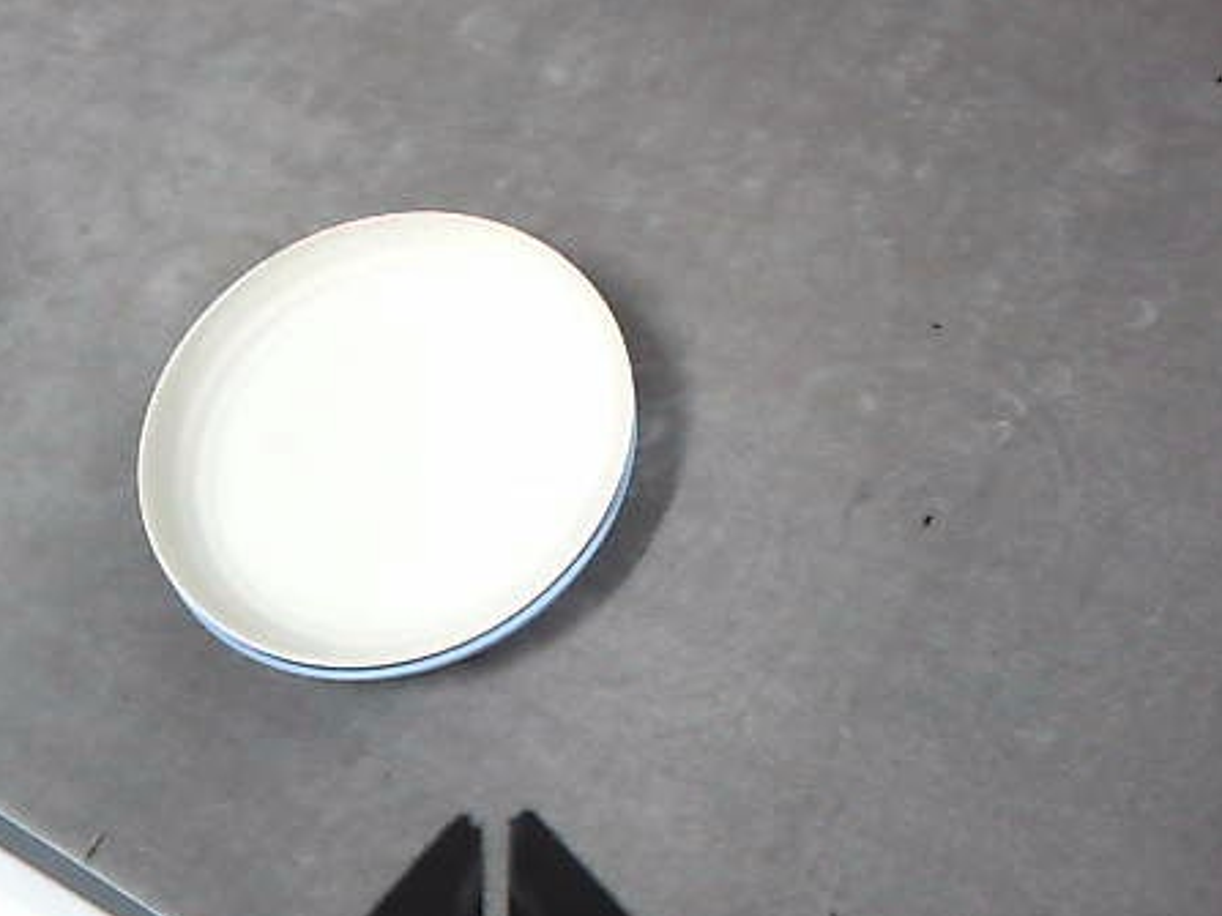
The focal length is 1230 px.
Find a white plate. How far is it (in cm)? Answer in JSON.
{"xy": [392, 433], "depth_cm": 50.8}
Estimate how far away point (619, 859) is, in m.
0.41
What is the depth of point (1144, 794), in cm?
38.7
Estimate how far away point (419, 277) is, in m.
0.54
